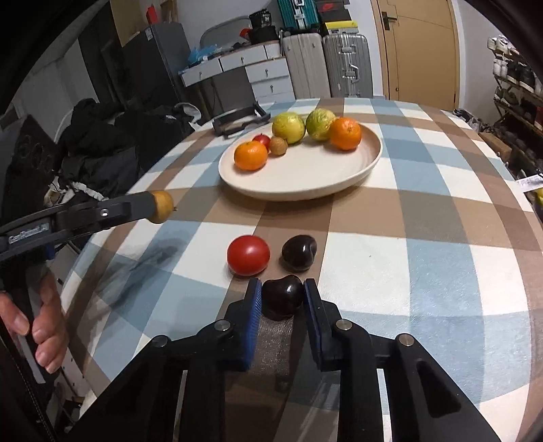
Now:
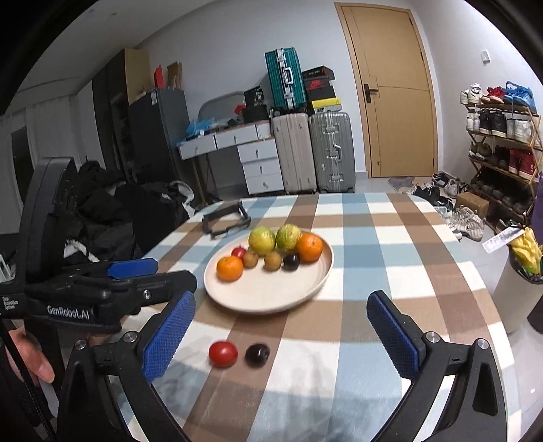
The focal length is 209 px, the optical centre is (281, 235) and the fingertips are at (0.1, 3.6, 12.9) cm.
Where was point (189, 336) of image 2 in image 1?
[199, 243]
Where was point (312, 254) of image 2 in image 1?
[349, 140]
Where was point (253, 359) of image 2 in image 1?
[293, 261]
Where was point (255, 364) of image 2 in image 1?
[297, 268]
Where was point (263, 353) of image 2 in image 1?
[309, 249]
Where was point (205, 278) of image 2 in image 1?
[220, 168]
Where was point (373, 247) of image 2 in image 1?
[417, 144]
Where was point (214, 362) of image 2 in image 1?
[236, 269]
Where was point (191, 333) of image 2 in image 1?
[202, 238]
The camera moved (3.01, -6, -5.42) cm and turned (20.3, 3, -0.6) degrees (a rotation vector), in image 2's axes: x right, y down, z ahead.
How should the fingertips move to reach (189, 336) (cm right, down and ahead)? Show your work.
Match in image 1: (199, 243)
Lens distortion: too large to triangulate
Estimated depth ~ 23.0 cm
Right of the camera ~ -12.0 cm
Down from the camera ~ 13.2 cm
From the fingertips = (right, down, depth) - fingertips = (-12.0, 13.2, 23.0) - (0.1, 3.6, 12.9) = (-12.1, 9.6, 10.1) cm
Between the fingers? no
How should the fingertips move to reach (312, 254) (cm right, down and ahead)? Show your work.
Match in image 1: (349, 140)
Lens distortion: too large to triangulate
Estimated depth ~ 30.7 cm
Right of the camera = (x - centre x) * depth / focal length = (312 - 281) * 30.7 / 209 = 4.6 cm
Down from the camera = (y - centre y) * depth / focal length = (254 - 235) * 30.7 / 209 = 2.8 cm
From the fingertips = (right, down, depth) - fingertips = (4.6, 2.8, 30.7) - (0.1, 3.6, 12.9) = (4.5, -0.8, 17.8) cm
Between the fingers? no
